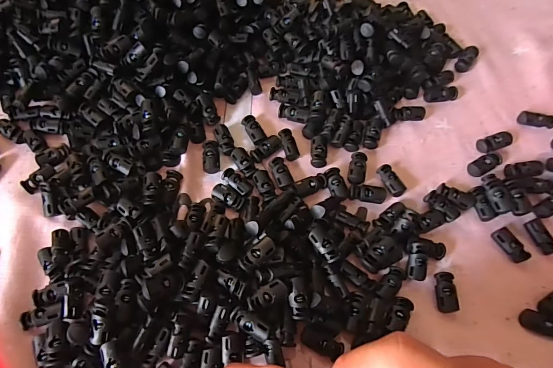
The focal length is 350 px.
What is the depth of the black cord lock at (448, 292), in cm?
25.2
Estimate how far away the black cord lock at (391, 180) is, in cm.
28.7
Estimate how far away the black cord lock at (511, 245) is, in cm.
26.6
